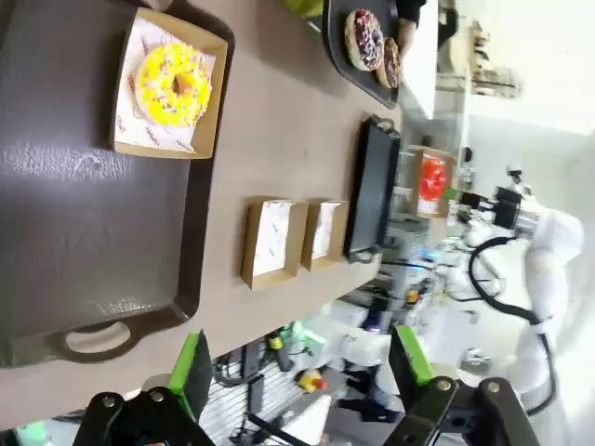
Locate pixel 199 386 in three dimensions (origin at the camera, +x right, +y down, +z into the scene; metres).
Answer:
(-0.035, 0.058, 0.110)

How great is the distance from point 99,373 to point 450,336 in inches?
114.97

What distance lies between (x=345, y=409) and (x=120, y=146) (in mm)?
3371

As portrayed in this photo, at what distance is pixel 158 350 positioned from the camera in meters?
0.41

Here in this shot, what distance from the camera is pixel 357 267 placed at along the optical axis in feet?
3.19

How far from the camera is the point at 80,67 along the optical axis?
0.25 meters

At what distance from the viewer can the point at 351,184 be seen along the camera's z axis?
821 mm

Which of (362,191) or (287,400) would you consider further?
(287,400)

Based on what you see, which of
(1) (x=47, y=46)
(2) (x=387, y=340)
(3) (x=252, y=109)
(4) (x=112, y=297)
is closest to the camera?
(1) (x=47, y=46)

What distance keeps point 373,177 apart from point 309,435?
1056 millimetres

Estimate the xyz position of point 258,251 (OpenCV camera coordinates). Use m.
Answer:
(-0.063, 0.040, 0.559)

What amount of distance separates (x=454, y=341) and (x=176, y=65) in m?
3.03

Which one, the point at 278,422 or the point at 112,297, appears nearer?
the point at 112,297

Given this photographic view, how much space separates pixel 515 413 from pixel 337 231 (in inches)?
27.84

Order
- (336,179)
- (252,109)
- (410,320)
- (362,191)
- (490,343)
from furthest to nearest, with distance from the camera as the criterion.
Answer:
(490,343)
(410,320)
(362,191)
(336,179)
(252,109)

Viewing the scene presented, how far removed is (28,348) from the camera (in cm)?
24.8

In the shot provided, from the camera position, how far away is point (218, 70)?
361 millimetres

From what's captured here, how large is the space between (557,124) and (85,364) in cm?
509.2

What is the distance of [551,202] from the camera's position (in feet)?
12.30

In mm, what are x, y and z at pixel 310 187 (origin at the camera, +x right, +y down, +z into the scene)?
(26, -79, 656)

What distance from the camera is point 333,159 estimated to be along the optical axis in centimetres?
71.0

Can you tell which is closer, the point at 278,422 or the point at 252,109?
the point at 252,109

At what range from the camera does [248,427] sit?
866 mm
